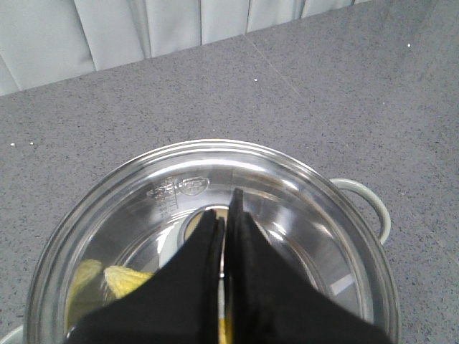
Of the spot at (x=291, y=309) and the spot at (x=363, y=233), the spot at (x=363, y=233) is lower.
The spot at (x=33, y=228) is 0.000 m above the countertop.
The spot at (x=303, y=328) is 0.312 m above the countertop.
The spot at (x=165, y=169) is 0.136 m above the countertop.
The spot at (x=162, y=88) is 0.000 m above the countertop.
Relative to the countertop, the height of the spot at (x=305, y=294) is 0.302 m.
